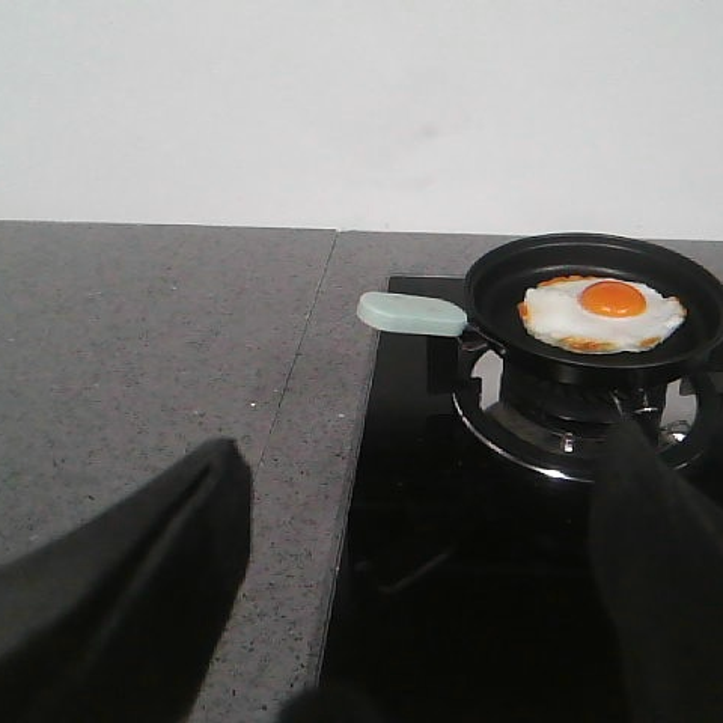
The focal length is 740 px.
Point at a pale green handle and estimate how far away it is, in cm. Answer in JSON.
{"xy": [386, 312], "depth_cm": 38.8}
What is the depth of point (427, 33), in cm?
63.9
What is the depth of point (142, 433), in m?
0.48
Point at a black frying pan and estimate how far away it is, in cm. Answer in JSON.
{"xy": [514, 267], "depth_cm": 52.1}
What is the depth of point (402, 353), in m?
0.56
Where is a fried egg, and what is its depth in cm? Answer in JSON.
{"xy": [586, 315], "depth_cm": 47.0}
